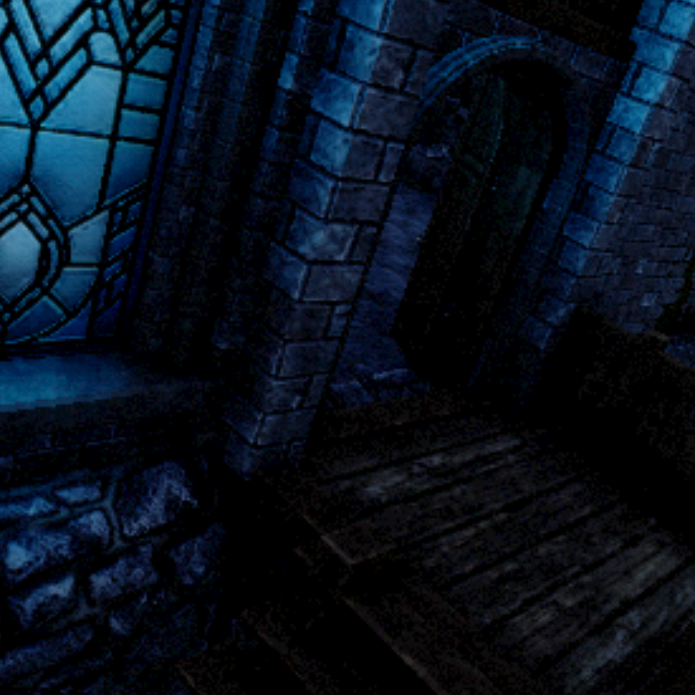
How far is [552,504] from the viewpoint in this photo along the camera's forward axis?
5837 mm

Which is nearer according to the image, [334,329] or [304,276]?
[304,276]

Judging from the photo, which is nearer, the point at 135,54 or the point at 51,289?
the point at 135,54

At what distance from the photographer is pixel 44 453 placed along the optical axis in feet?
14.8

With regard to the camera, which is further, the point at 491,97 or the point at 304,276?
the point at 491,97

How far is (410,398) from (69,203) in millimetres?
3327

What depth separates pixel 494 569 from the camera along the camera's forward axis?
4.91 m

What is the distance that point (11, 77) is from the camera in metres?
3.54

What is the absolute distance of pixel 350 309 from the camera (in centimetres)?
517

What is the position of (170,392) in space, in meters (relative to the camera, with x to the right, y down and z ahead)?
(-0.94, 0.26, 4.63)

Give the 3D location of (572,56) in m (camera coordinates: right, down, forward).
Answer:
(1.61, -2.03, 5.59)

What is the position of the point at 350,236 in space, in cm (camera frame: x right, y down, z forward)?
(4, -61, 453)

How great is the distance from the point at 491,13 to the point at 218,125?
6.22 ft

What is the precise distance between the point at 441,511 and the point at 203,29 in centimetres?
320

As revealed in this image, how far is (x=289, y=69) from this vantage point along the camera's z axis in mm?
4205

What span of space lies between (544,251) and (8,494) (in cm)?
420

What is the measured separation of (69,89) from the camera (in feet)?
12.2

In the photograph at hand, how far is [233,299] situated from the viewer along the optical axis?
468cm

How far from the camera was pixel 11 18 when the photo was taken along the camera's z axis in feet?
11.2

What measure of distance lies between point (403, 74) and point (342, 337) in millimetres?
1742

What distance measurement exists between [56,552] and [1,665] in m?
0.58

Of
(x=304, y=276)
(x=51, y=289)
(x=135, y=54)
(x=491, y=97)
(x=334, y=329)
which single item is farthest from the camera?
(x=491, y=97)

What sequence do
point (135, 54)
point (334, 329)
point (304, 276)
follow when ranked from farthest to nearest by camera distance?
point (334, 329) > point (304, 276) > point (135, 54)
